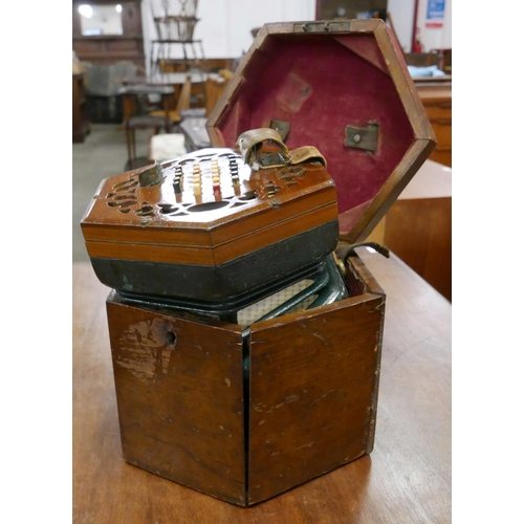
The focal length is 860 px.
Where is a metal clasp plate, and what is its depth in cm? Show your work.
Pixel: (362, 137)
Edges: (346, 137), (377, 137)
Apparent size = 377 - 346 = 31 px
Real size: about 2.7 cm
Distance = focal length * real size / apparent size = 860 * 2.7 / 31 = 74.9 cm
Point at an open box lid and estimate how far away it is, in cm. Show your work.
Pixel: (334, 108)
Edges: (253, 43), (414, 173)
Apparent size = sqrt((414 - 253)^2 + (173 - 43)^2) = 207 px
Real size: about 17.9 cm
Distance = focal length * real size / apparent size = 860 * 17.9 / 207 = 74.4 cm
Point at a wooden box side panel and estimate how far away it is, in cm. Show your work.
Pixel: (312, 392)
Edges: (264, 499), (352, 298)
Apparent size = sqrt((352 - 264)^2 + (499 - 298)^2) = 219 px
Real size: about 14.7 cm
Distance = focal length * real size / apparent size = 860 * 14.7 / 219 = 57.7 cm
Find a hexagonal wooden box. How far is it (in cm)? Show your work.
Pixel: (296, 355)
Edges: (212, 494), (371, 20)
Apparent size = sqrt((371 - 212)^2 + (494 - 20)^2) = 500 px
Real size: about 34.2 cm
Distance = focal length * real size / apparent size = 860 * 34.2 / 500 = 58.8 cm
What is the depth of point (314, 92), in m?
0.77
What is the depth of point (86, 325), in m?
0.80
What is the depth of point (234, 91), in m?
0.75
